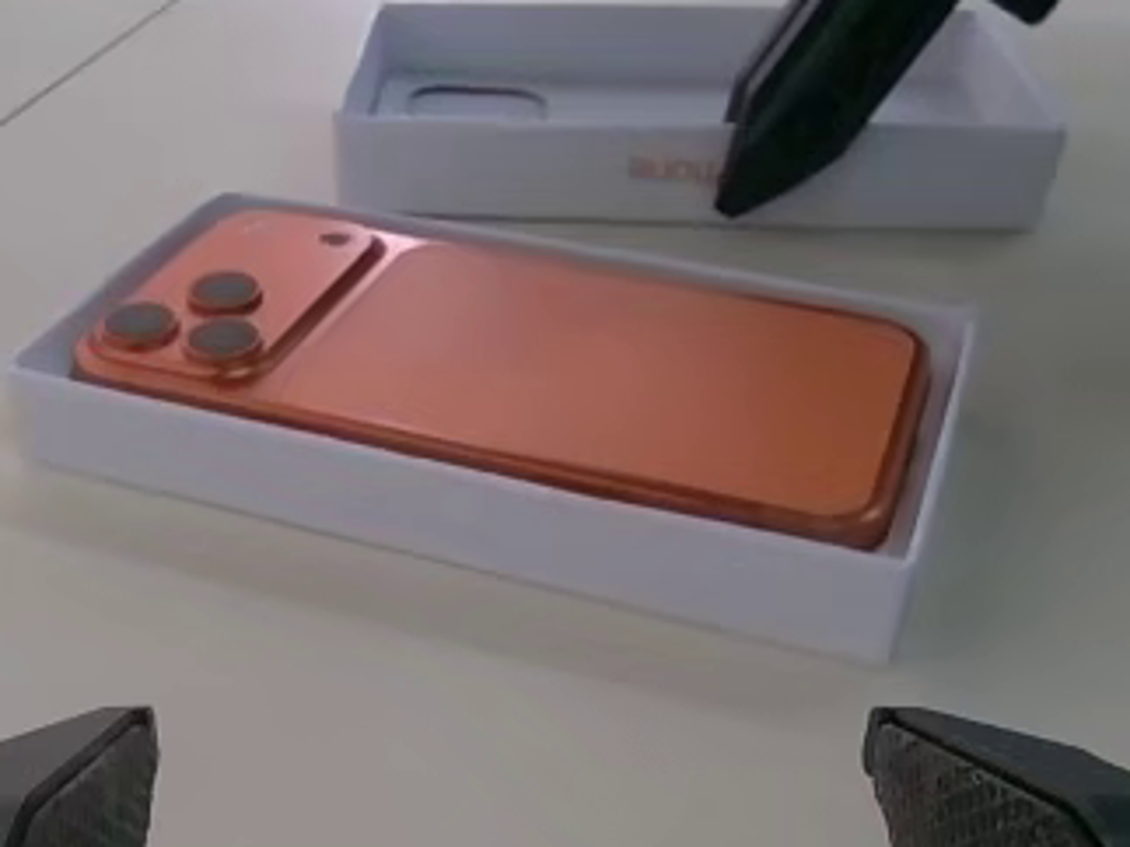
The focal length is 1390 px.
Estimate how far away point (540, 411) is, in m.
0.26
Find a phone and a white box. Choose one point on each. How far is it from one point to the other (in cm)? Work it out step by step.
Phone: pixel (327, 309), depth ≈ 28.8 cm
White box: pixel (729, 575), depth ≈ 23.7 cm
Offset in the image plane ≈ 9.1 cm
Depth offset = 28.8 − 23.7 = 5.1 cm
Distance = √(offset in the image plane² + depth offset²) = √(9.1² + 5.1²) = 10.4 cm
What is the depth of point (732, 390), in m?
0.26
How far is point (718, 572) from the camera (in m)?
0.24
